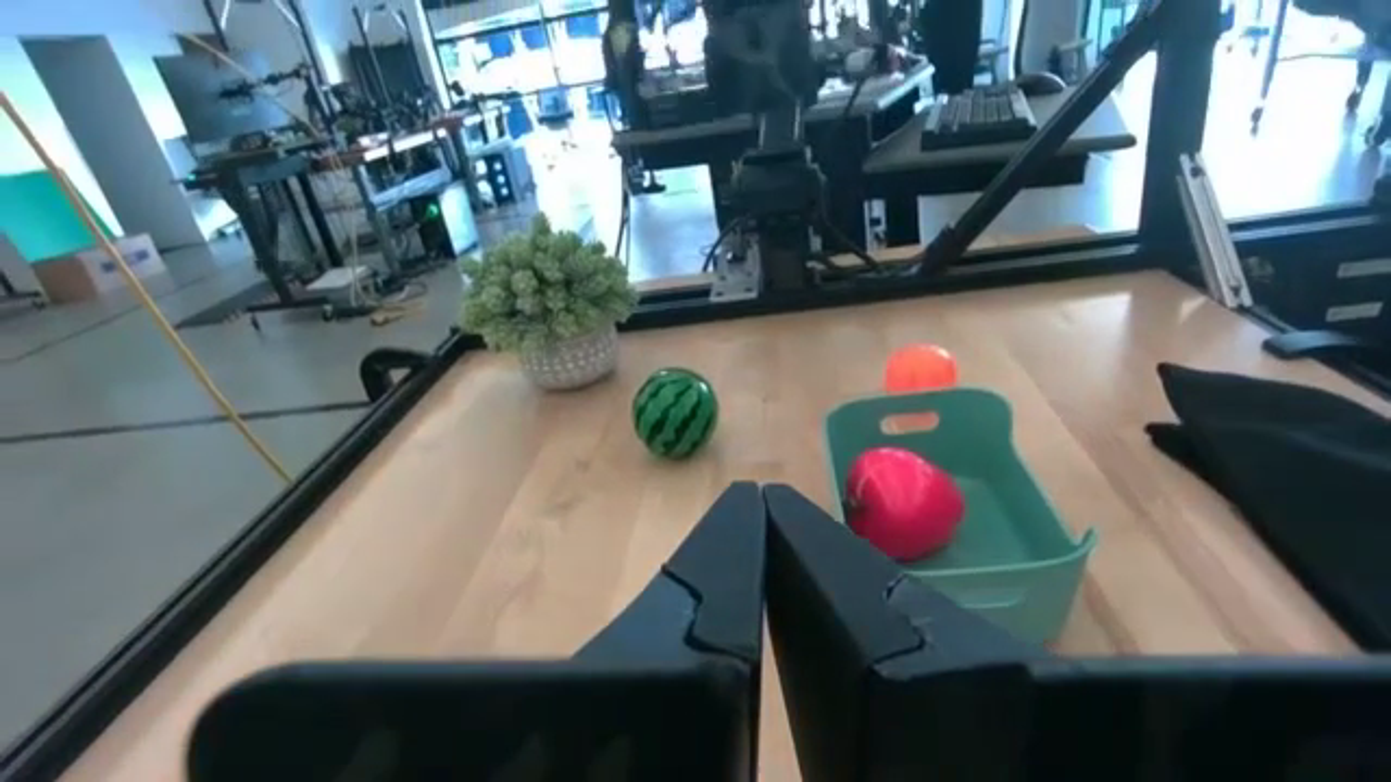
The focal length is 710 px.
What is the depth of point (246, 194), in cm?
359.8
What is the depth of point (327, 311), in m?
3.91
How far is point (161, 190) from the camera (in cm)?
483.1
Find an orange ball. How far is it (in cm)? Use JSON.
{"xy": [920, 370], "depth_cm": 49.8}
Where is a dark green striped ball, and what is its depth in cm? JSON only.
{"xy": [674, 402], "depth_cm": 47.7}
